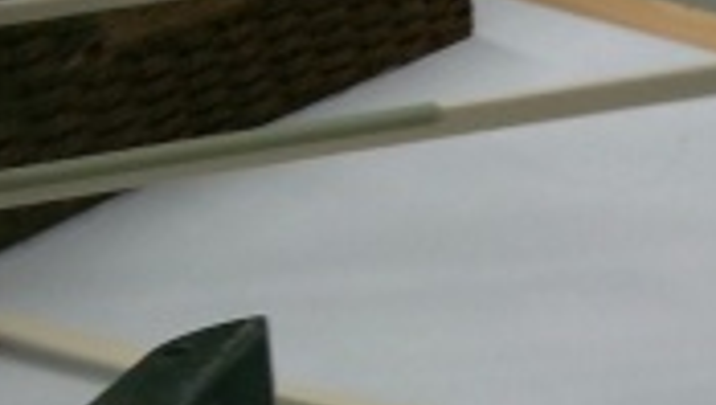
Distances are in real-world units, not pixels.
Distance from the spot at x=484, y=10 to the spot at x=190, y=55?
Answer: ~229 millimeters
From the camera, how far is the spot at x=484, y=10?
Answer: ~609 millimeters
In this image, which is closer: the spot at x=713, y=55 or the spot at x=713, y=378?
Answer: the spot at x=713, y=378
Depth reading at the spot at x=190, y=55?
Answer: ~460 millimeters
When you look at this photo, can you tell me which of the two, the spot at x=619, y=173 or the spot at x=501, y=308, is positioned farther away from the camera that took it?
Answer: the spot at x=619, y=173
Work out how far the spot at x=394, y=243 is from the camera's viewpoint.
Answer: ~395 millimeters
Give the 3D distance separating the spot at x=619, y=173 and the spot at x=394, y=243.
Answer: ~112 millimeters
